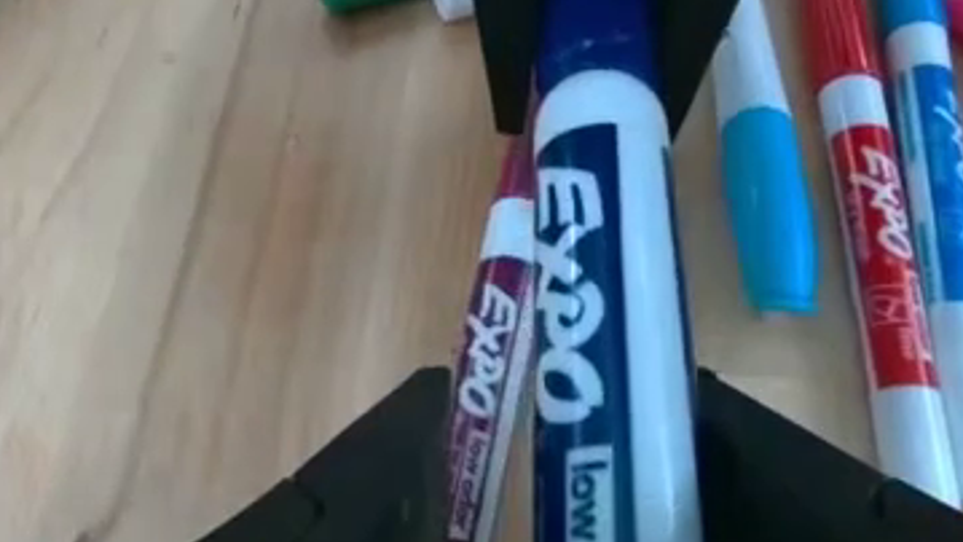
Answer farther or closer: relative to the camera, which way must the thinner dark-red marker at x=486, y=344 move to reach the blue-capped Expo marker at x=594, y=336? Format: JSON
Answer: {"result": "closer"}
Gripper to the right of the thinner dark-red marker at x=486, y=344? Format: JSON
Answer: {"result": true}
